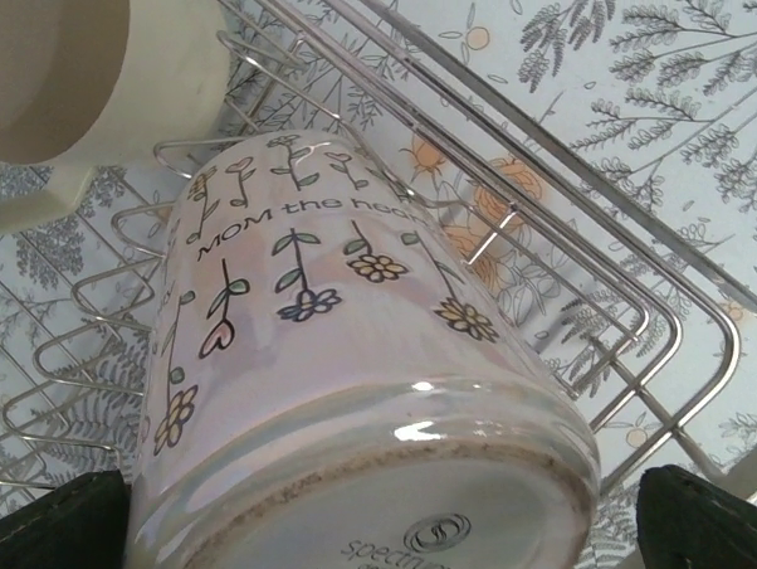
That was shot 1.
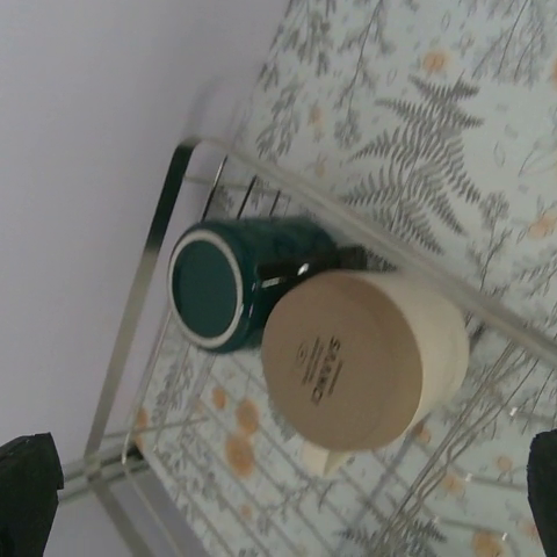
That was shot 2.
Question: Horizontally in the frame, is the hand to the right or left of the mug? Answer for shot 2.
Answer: Left.

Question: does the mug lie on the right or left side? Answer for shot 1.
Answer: Left.

